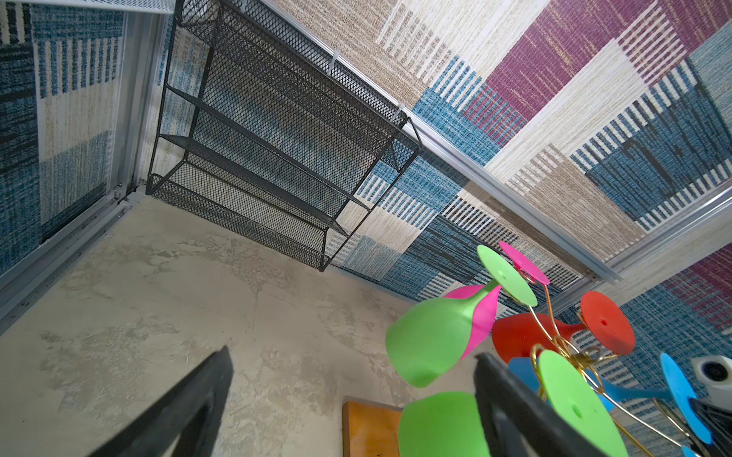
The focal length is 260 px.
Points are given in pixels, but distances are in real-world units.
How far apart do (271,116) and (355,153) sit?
0.167 metres

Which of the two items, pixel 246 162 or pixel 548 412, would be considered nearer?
pixel 548 412

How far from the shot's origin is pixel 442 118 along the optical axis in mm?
505

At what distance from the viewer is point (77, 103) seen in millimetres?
352

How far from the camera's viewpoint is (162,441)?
0.208 ft

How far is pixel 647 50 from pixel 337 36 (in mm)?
537

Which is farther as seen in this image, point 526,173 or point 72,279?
point 526,173

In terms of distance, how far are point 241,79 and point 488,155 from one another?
1.655ft

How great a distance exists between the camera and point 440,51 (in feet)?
1.434

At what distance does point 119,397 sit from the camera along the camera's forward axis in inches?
11.83

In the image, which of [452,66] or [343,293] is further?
[343,293]

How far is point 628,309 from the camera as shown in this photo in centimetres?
70.7

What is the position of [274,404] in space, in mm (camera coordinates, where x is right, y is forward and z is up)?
(-115, 383, -257)

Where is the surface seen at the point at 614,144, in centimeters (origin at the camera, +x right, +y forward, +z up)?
(56.2, 54.6, 15.3)

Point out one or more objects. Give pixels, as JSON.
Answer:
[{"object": "green glass", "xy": [439, 423]}]

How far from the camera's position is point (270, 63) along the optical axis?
40.9 centimetres

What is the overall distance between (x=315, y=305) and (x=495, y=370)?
50.3cm

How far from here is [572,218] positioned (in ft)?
2.177
